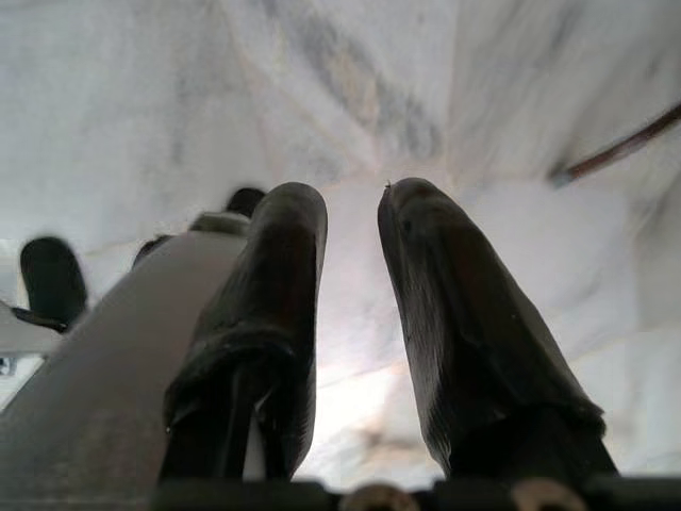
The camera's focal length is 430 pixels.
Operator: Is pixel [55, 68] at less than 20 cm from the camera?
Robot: no
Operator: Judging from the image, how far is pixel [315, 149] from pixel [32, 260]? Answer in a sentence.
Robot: distance from pixel [315, 149] to pixel [32, 260] is roughly 40.1 cm
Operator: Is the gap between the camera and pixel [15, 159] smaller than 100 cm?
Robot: yes
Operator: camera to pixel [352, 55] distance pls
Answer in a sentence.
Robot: Pixel [352, 55] sits 58.9 cm from the camera.
